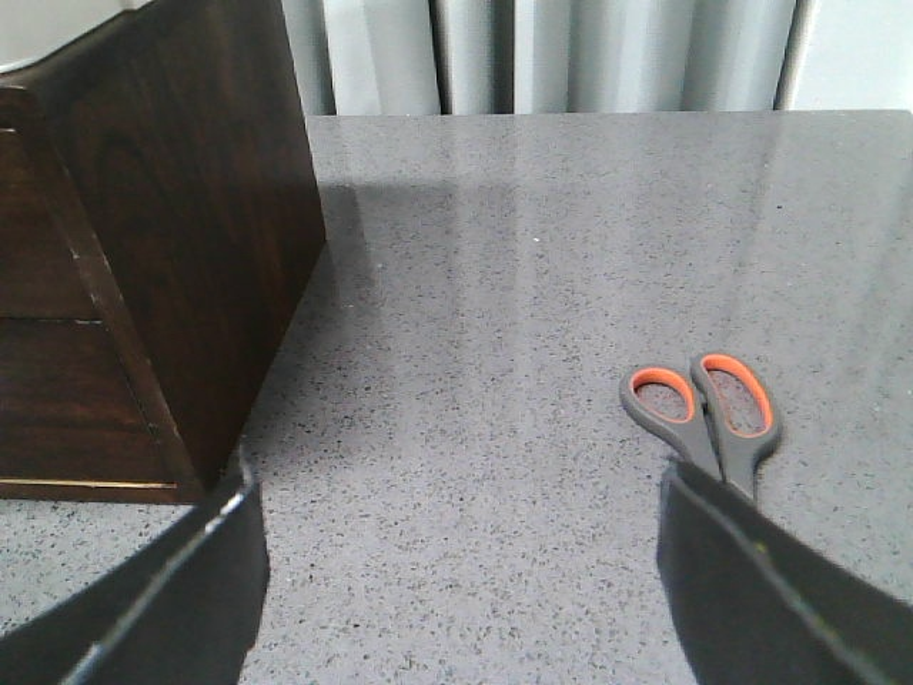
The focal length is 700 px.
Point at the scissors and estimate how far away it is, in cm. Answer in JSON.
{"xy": [705, 435], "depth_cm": 34.7}
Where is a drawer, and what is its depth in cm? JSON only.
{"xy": [72, 417], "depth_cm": 30.8}
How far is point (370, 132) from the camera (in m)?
0.687
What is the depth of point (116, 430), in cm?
31.2
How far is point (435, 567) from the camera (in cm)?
30.8
